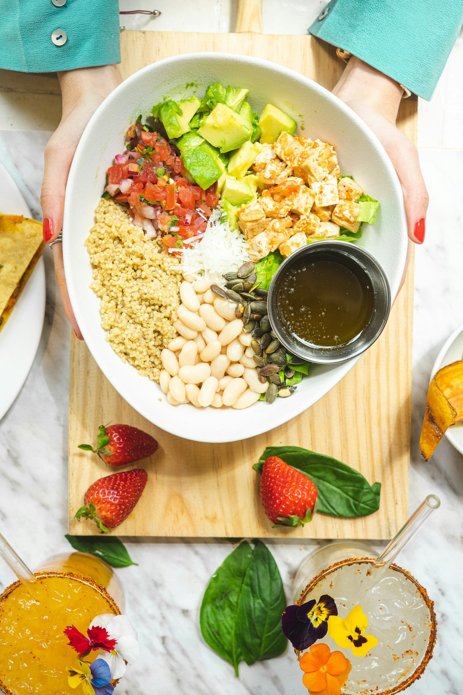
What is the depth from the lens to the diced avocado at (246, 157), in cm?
62.4
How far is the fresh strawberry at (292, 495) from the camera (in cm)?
64.1
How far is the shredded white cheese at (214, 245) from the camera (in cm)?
62.5
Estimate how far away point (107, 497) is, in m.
0.645
